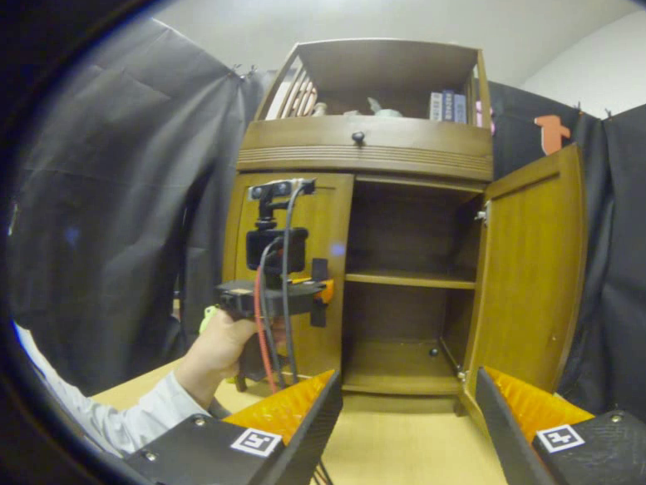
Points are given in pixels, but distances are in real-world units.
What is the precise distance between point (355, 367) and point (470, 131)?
76.1 centimetres

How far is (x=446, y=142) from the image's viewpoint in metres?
0.50

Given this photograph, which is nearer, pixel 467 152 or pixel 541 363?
pixel 541 363

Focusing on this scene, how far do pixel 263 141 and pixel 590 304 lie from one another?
1.34 m

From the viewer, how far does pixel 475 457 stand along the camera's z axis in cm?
31.1

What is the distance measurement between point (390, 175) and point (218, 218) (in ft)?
2.48

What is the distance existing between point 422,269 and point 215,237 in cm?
80.3

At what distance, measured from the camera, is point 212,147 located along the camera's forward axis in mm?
1030

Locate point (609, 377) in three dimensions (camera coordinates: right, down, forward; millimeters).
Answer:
(1102, 632, 456)

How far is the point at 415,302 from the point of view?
887 millimetres

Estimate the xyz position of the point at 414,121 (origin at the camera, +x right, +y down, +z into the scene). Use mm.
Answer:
(182, -316, 521)

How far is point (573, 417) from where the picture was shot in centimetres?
4.7

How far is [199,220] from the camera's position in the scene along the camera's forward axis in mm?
998

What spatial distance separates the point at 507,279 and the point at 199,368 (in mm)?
481

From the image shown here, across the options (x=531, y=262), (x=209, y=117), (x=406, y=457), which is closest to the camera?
(x=531, y=262)

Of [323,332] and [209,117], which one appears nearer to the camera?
[323,332]

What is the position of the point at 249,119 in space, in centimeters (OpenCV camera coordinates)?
(-38.7, -63.2, 109.1)

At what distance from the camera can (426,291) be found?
87.6 centimetres

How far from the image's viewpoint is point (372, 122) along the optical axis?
545 millimetres

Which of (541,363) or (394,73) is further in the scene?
(394,73)

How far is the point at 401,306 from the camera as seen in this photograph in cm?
90.0

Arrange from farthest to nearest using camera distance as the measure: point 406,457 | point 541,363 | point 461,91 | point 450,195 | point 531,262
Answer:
point 461,91, point 450,195, point 406,457, point 531,262, point 541,363

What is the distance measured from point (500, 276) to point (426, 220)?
48.9cm
